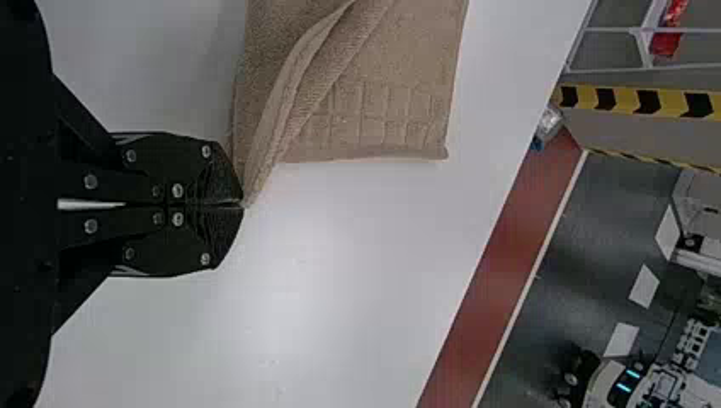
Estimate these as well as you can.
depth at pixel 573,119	7 ft
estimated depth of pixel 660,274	21 ft
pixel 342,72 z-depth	1 ft
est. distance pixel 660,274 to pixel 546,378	14 ft
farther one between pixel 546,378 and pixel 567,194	Pixel 546,378
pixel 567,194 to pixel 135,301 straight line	10 ft
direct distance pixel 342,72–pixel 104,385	1 ft
